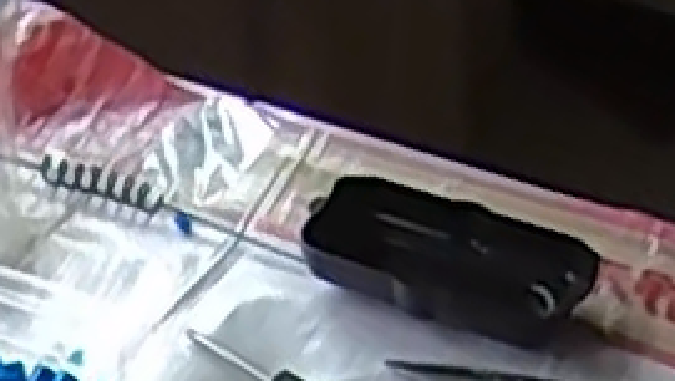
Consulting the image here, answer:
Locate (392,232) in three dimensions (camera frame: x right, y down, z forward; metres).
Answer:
(0.022, 0.017, 0.594)

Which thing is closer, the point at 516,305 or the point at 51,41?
the point at 516,305

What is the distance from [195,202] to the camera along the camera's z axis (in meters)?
0.625

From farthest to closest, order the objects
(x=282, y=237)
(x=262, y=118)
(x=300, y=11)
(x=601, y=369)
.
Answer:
(x=300, y=11) → (x=262, y=118) → (x=282, y=237) → (x=601, y=369)

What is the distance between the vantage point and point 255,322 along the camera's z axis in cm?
57.3

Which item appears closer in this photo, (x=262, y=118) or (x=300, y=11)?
(x=262, y=118)

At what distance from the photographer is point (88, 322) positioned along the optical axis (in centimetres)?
56.2

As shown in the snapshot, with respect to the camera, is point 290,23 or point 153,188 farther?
point 290,23

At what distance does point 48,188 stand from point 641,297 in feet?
0.832

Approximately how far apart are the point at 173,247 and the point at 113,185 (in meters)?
0.044

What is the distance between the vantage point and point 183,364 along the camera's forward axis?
546 mm

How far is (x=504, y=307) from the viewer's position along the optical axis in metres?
0.577

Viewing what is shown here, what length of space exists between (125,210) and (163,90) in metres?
0.082

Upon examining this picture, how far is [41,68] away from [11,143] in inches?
1.96

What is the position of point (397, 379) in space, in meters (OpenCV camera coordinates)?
(0.022, 0.069, 0.534)

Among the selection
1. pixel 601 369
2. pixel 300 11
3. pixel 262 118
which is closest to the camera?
pixel 601 369

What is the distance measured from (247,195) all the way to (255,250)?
33 mm

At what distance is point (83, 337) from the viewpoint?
0.560m

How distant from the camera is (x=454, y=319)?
54.7 cm

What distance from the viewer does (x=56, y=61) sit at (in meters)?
0.686

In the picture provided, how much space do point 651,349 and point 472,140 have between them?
1.389 meters

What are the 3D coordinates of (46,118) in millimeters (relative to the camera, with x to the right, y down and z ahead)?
(-134, -33, 683)

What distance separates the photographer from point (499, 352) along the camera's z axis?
0.541 meters
